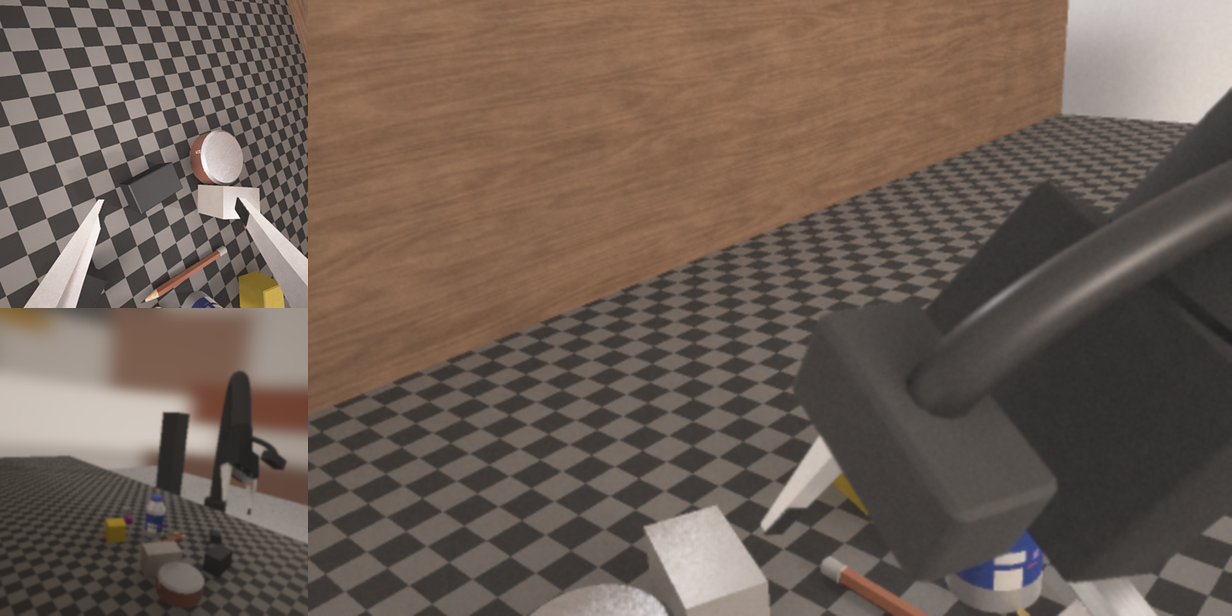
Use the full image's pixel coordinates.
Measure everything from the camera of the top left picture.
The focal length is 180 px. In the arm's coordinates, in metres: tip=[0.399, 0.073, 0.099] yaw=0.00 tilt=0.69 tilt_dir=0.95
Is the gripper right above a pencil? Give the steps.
Pencil: pixel (185, 274)
Spot straight below the gripper: (116, 190)
Offset right in the picture: about 0.095 m
Offset up in the picture: about -0.116 m
Picture right, in the arm's axes = (cos(yaw), sin(yaw)) = (cos(0.00), sin(0.00)) = (1.000, 0.000)
Picture up, in the arm's axes = (-sin(yaw), cos(yaw)) = (0.000, 1.000)
Move = offset right * picture right + offset up * picture up = 0.095 * (1.000, 0.000) + (-0.116) * (0.000, 1.000) = (0.095, -0.116) m
New position = tip + move = (0.399, 0.073) + (0.095, -0.116) = (0.494, -0.043) m
Distance to move = sqrt(0.095^2 + (-0.116)^2) = 0.150 m
Lined up (within 0.02 m)? 0.150 >= 0.02, so no
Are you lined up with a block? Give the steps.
Block: pixel (150, 187)
Spot straight below the gripper: (116, 190)
Offset right in the picture: about 0.029 m
Offset up in the picture: about 0.005 m
Picture right, in the arm's axes = (cos(yaw), sin(yaw)) = (cos(0.00), sin(0.00)) = (1.000, 0.000)
Picture up, in the arm's axes = (-sin(yaw), cos(yaw)) = (0.000, 1.000)
Move = offset right * picture right + offset up * picture up = 0.029 * (1.000, 0.000) + 0.005 * (0.000, 1.000) = (0.029, 0.005) m
New position = tip + move = (0.399, 0.073) + (0.029, 0.005) = (0.428, 0.078) m
Distance to move = sqrt(0.029^2 + 0.005^2) = 0.029 m
Lined up (within 0.02 m)? 0.029 >= 0.02, so no
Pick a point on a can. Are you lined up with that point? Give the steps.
Can: pixel (216, 158)
Spot straight below the gripper: (116, 190)
Offset right in the picture: about 0.137 m
Offset up in the picture: about 0.042 m
Picture right, in the arm's axes = (cos(yaw), sin(yaw)) = (cos(0.00), sin(0.00)) = (1.000, 0.000)
Picture up, in the arm's axes = (-sin(yaw), cos(yaw)) = (0.000, 1.000)
Move = offset right * picture right + offset up * picture up = 0.137 * (1.000, 0.000) + 0.042 * (0.000, 1.000) = (0.137, 0.042) m
New position = tip + move = (0.399, 0.073) + (0.137, 0.042) = (0.536, 0.115) m
Distance to move = sqrt(0.137^2 + 0.042^2) = 0.143 m
Lined up (within 0.02 m)? 0.143 >= 0.02, so no
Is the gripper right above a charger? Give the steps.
Charger: pixel (91, 288)
Spot straight below the gripper: (116, 190)
Offset right in the picture: about -0.031 m
Offset up in the picture: about -0.095 m
Picture right, in the arm's axes = (cos(yaw), sin(yaw)) = (cos(0.00), sin(0.00)) = (1.000, 0.000)
Picture up, in the arm's axes = (-sin(yaw), cos(yaw)) = (0.000, 1.000)
Move = offset right * picture right + offset up * picture up = -0.031 * (1.000, 0.000) + (-0.095) * (0.000, 1.000) = (-0.031, -0.095) m
New position = tip + move = (0.399, 0.073) + (-0.031, -0.095) = (0.368, -0.022) m
Distance to move = sqrt((-0.031)^2 + (-0.095)^2) = 0.100 m
Lined up (within 0.02 m)? 0.100 >= 0.02, so no
